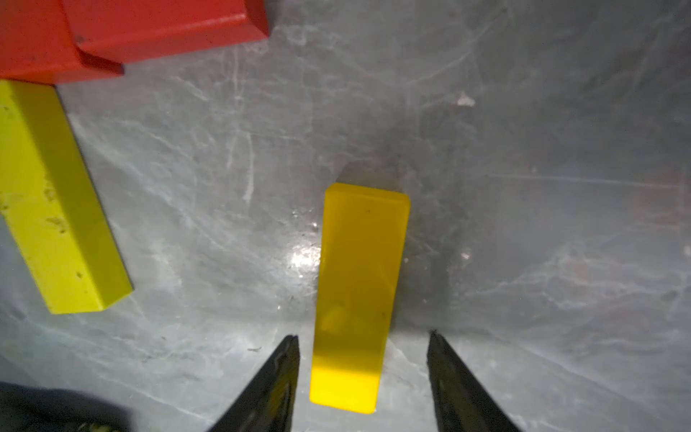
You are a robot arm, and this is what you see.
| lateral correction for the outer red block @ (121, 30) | left |
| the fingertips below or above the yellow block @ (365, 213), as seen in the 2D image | below |
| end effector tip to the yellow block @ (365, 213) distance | 5.2 cm |
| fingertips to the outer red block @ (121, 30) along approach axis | 2.9 cm |
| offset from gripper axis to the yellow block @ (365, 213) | right by 0.3 cm, up by 5.1 cm |
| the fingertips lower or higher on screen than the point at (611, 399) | higher |
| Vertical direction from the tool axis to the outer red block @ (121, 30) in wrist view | up |
